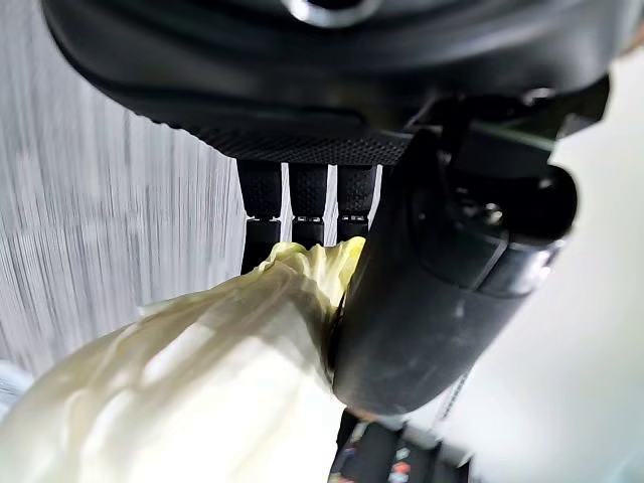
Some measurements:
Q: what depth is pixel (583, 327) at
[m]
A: 1.138 metres
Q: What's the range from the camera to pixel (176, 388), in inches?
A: 2.9 inches
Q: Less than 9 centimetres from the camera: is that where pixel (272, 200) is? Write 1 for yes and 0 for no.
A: 0
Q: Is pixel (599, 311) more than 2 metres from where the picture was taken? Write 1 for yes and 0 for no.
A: 0
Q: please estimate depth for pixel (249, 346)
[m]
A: 0.083 metres
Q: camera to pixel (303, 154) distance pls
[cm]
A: 9.5 centimetres
